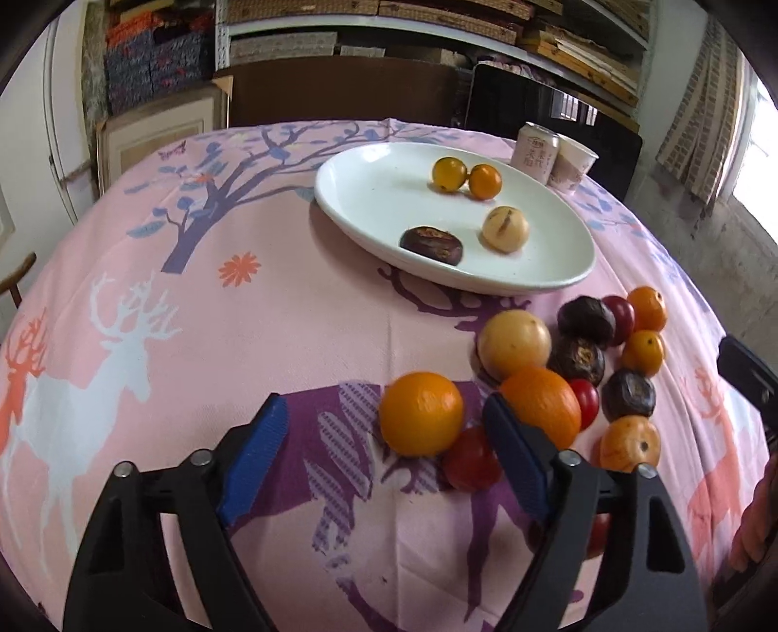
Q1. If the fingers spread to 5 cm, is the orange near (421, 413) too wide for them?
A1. nope

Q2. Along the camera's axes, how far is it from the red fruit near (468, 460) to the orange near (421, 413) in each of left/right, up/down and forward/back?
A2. left 2.0 cm; up 2.0 cm; forward 0.4 cm

